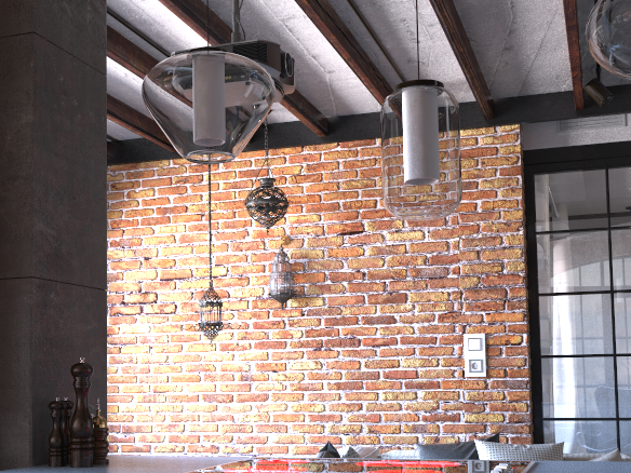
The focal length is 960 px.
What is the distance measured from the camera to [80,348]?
272 centimetres

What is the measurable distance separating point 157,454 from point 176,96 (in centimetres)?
418

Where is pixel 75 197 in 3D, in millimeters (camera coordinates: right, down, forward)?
(-697, -115, 2761)

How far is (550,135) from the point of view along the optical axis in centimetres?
596

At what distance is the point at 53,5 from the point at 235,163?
3628 mm

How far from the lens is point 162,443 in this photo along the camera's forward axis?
6.22 meters

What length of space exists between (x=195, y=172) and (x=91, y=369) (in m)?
4.06

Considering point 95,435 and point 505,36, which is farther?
point 505,36

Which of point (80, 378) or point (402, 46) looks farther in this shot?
point (402, 46)

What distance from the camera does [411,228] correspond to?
5.95m

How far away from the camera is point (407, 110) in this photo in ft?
7.82

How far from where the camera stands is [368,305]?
596 centimetres

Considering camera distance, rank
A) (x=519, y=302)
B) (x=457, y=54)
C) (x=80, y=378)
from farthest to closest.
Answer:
(x=519, y=302), (x=457, y=54), (x=80, y=378)

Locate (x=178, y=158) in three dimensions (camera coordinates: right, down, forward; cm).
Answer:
(-92, -52, 644)

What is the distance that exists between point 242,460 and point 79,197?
2.98 ft

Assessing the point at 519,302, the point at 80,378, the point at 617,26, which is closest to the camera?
the point at 617,26

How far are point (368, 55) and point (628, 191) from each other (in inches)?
73.9

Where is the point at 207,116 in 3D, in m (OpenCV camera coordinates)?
(-0.28, -0.31, 2.52)

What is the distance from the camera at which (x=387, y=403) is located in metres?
5.83

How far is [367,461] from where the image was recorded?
245 centimetres

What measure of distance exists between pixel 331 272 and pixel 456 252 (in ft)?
2.59

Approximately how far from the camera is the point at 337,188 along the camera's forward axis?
6116mm
